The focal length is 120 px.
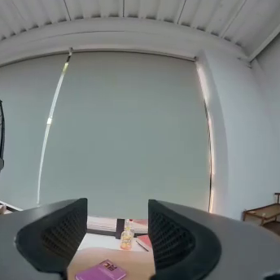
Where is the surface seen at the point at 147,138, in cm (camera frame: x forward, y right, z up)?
(121.8, 7.8, 1.2)

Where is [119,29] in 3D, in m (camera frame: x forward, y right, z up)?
(1.225, -0.212, 1.415)

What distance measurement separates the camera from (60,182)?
3.180 feet

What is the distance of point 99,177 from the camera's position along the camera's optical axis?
1.05m

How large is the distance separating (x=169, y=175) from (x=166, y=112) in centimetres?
65.6

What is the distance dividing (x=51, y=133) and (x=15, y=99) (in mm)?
808

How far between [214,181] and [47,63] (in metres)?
2.59

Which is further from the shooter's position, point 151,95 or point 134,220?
point 151,95

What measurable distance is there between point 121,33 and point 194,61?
3.630ft

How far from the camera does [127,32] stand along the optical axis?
1.27 meters

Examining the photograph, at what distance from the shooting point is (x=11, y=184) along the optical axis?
0.85 m

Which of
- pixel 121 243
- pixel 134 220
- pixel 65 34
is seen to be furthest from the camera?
pixel 65 34

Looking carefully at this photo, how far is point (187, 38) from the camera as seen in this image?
136.5 centimetres

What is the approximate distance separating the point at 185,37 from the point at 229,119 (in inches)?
47.40

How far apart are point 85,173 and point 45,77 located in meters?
1.35

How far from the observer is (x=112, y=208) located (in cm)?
101.2

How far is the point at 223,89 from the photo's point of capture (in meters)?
1.28

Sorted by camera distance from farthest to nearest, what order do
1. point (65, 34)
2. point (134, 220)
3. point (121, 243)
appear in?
1. point (65, 34)
2. point (134, 220)
3. point (121, 243)

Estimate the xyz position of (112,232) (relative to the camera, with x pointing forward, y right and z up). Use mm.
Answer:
(952, -226, -858)

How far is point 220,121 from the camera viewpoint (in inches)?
48.60

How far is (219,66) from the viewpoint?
54.49 inches

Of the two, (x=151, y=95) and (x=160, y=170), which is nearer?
(x=160, y=170)

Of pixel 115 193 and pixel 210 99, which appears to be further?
pixel 210 99
